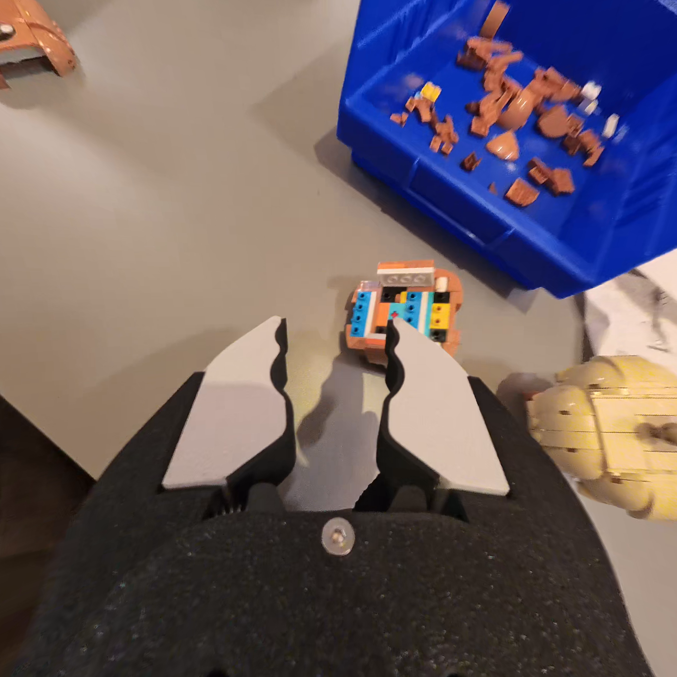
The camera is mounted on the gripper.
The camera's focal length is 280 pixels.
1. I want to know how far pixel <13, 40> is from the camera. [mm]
Around 189 millimetres.
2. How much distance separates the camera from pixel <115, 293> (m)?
Around 0.177 metres.
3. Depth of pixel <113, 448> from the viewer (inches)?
Around 6.1 inches.
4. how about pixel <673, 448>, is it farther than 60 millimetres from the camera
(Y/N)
Y.
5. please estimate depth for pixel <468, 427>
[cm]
Around 7.5 centimetres.
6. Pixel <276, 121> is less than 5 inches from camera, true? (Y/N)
N.
